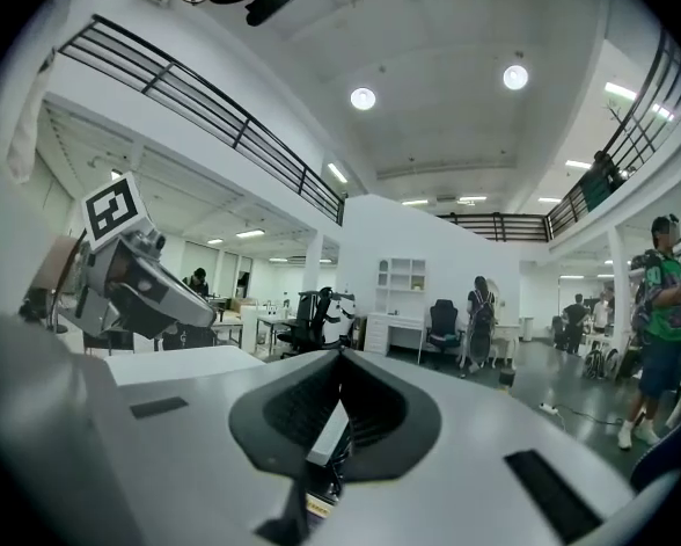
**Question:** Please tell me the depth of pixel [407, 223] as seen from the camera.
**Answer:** 3.539 meters, roughly.

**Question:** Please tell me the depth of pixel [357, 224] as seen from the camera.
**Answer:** 4.062 meters, roughly.

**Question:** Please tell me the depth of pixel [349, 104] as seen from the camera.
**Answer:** 3.722 meters, roughly.

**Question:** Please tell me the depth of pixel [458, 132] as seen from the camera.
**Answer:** 3.775 meters, roughly.

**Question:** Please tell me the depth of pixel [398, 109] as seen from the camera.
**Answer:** 3.603 meters, roughly.

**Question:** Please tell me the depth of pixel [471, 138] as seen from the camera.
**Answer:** 3.782 meters, roughly.

